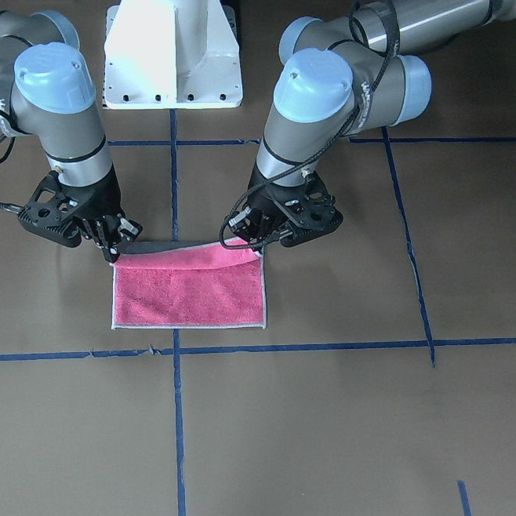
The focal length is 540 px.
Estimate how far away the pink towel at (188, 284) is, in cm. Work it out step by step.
Opposite edges: (112, 284), (264, 283)
Real size: about 24.5 cm
Apparent size = sqrt((264 - 112)^2 + (284 - 283)^2) = 152 px
Depth = focal length * real size / apparent size = 540 * 24.5 / 152 = 87.0 cm
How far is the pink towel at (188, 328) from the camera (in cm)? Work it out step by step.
Opposite edges: (112, 328), (265, 328)
Real size: about 24.0 cm
Apparent size = 265 - 112 = 153 px
Depth = focal length * real size / apparent size = 540 * 24.0 / 153 = 84.7 cm
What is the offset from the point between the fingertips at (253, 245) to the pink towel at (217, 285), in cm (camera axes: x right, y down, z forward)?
-5.7, 6.3, 2.5
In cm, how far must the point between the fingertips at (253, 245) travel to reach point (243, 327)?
13.0
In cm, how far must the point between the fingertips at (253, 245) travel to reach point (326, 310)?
15.9
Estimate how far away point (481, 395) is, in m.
0.824
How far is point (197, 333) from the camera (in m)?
0.843
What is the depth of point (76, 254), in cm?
89.3
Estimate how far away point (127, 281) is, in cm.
87.4
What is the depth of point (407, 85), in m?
0.617
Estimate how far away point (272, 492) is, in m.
0.757
